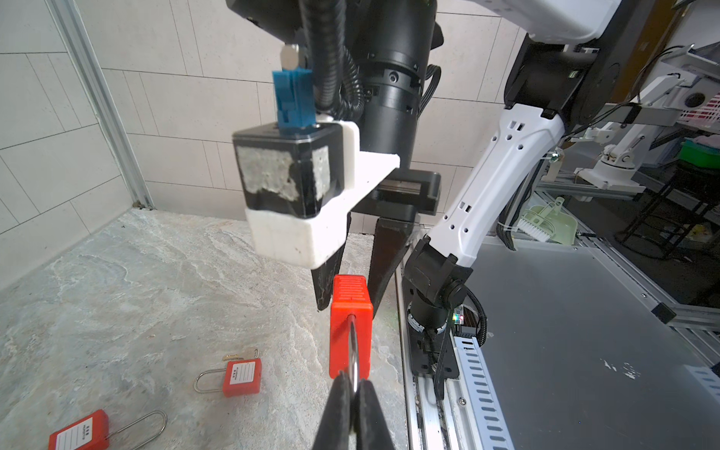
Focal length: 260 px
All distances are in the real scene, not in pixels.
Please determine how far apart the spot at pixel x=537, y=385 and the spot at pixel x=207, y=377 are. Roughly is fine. 0.49m
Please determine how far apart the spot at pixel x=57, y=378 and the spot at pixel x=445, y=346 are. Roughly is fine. 0.56m
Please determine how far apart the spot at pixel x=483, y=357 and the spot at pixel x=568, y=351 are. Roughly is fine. 0.16m
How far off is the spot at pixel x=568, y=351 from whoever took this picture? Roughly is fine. The spot at pixel x=568, y=351 sits about 0.44m away.
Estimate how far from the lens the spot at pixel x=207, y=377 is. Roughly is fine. Close to 0.35m.
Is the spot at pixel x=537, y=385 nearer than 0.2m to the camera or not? No
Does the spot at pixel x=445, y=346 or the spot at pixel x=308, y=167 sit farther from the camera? The spot at pixel x=445, y=346 is deeper.
